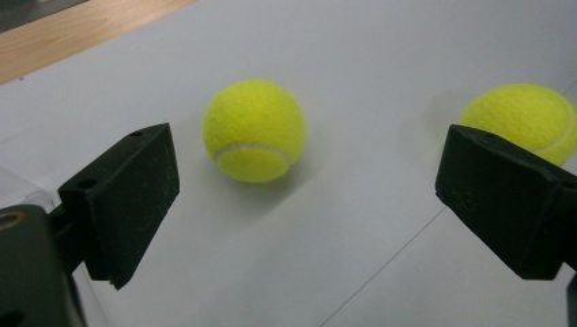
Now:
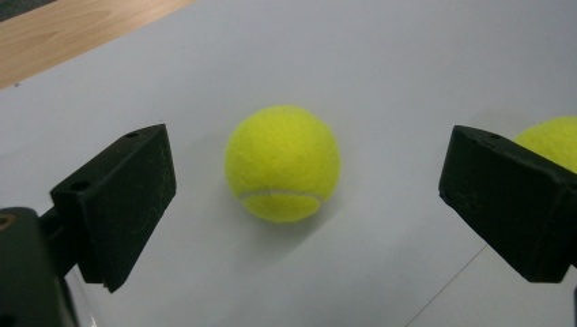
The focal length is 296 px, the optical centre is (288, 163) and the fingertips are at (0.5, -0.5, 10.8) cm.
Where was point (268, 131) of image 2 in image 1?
[238, 95]
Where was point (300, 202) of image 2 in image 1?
[266, 156]
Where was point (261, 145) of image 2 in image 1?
[231, 106]
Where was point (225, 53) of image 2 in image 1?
[207, 47]
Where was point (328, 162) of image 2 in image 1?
[291, 122]
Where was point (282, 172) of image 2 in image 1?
[248, 128]
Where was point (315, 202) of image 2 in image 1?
[281, 158]
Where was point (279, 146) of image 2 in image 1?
[246, 106]
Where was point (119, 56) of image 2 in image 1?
[114, 53]
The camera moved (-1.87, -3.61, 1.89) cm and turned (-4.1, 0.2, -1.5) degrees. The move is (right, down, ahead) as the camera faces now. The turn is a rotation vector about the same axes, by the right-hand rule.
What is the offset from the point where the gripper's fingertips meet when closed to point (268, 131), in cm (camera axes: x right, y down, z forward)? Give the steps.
Same point in image 1: (238, 95)
Lens distortion: small
Without the rotation = (238, 95) rotated by (4.1, -0.2, 1.5) degrees = (238, 71)
Parallax in y = 71 - 131 = -60 px
Pixels from centre = 71 - 163 = -92 px
Depth = (focal length * move down - pixels from centre * move ahead) / parallax = (296 * (-3.61) - (-92) * 1.89) / (-60) = (-1068.56 - (-173.88)) / (-60) = -894.68 / (-60) = 14.9 cm
Right of the camera = (x - centre x) * depth / focal length = (268 - 288) * 14.9 / 296 = -1.0 cm
Down from the camera = (y - centre y) * depth / focal length = (131 - 163) * 14.9 / 296 = -1.6 cm
From the fingertips = (right, down, depth) - fingertips = (-1.0, -1.6, 14.9) - (0.5, -0.5, 10.8) = (-1.5, -1.1, 4.1) cm
Would the fingertips close on that exact spot? no
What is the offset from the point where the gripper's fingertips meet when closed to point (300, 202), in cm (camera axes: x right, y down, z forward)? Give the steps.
Same point in image 1: (266, 156)
Lens distortion: small
Without the rotation = (266, 156) rotated by (4.1, -0.2, 1.5) degrees = (265, 134)
Parallax in y = 134 - 202 = -68 px
Pixels from centre = 134 - 163 = -29 px
Depth = (focal length * move down - pixels from centre * move ahead) / parallax = (296 * (-3.61) - (-29) * 1.89) / (-68) = (-1068.56 - (-54.81)) / (-68) = -1013.75 / (-68) = 14.9 cm
Right of the camera = (x - centre x) * depth / focal length = (300 - 288) * 14.9 / 296 = 0.6 cm
Down from the camera = (y - centre y) * depth / focal length = (202 - 163) * 14.9 / 296 = 2.0 cm
From the fingertips = (right, down, depth) - fingertips = (0.6, 2.0, 14.9) - (0.5, -0.5, 10.8) = (0.1, 2.5, 4.1) cm
Would the fingertips close on that exact spot? no
